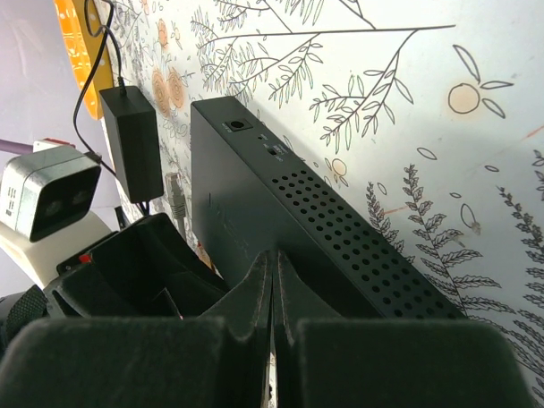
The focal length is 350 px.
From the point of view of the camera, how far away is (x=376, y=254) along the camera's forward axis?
12.4cm

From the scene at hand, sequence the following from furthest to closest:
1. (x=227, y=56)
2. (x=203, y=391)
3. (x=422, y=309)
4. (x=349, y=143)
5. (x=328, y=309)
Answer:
(x=227, y=56)
(x=349, y=143)
(x=422, y=309)
(x=328, y=309)
(x=203, y=391)

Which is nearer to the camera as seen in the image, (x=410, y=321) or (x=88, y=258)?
(x=410, y=321)

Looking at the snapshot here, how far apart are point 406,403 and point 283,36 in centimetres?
14.6

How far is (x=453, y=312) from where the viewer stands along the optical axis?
0.111m

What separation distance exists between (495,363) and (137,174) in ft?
1.201

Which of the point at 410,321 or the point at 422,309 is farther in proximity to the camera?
the point at 422,309

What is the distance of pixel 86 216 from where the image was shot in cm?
22.8

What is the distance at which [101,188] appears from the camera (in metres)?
0.733

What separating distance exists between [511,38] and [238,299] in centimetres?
9.0

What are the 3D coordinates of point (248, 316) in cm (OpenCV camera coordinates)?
(-0.5, 2.6, 7.9)

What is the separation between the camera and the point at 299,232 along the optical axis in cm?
13.1

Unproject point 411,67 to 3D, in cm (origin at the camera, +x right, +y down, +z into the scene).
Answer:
(4.1, -4.0, 10.3)

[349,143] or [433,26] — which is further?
[349,143]

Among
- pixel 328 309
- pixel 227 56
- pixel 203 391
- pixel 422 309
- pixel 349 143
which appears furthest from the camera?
pixel 227 56

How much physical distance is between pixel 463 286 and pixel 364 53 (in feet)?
0.267

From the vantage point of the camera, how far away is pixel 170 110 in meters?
0.294

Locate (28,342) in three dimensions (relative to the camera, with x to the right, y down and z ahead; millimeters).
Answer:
(-23, 13, 33)

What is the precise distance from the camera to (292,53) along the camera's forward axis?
0.477ft

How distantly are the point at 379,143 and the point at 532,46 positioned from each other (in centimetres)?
5.0

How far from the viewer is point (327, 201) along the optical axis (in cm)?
14.1

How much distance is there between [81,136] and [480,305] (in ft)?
2.351

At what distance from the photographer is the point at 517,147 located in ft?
0.278
